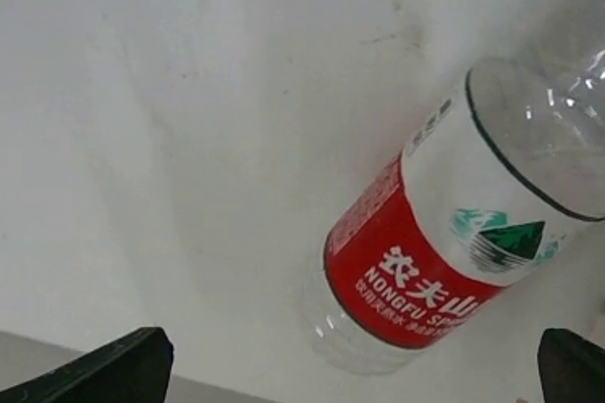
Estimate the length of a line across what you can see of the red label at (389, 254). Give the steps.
True size ~ 5.7 cm
Endpoints: (352, 207), (449, 330)
Size in pixels = sqrt((449 - 352)**2 + (330 - 207)**2) = 157 px
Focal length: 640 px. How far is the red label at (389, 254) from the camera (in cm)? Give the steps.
Distance from the camera = focal length * true size / size in pixels = 640 * 5.7 / 157 = 23.2 cm
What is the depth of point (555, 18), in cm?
19.5
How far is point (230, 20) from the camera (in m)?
0.238
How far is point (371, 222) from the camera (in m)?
0.217
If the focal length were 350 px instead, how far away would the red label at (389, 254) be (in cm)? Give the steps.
Distance from the camera = focal length * true size / size in pixels = 350 * 5.7 / 157 = 12.7 cm
